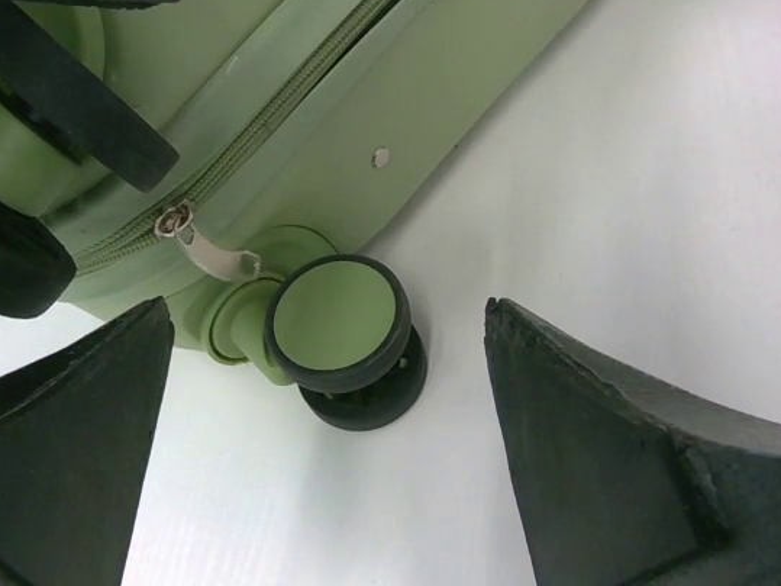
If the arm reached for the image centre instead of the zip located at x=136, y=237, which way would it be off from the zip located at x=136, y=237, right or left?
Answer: right
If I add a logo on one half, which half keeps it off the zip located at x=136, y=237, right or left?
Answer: right
